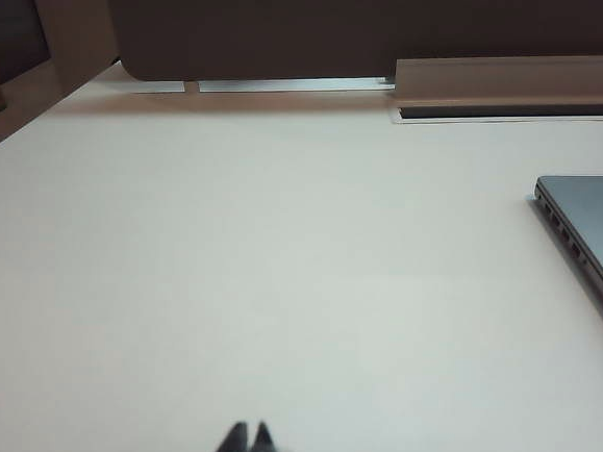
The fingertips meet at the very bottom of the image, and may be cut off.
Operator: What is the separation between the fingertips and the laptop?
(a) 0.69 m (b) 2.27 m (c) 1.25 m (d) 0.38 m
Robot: d
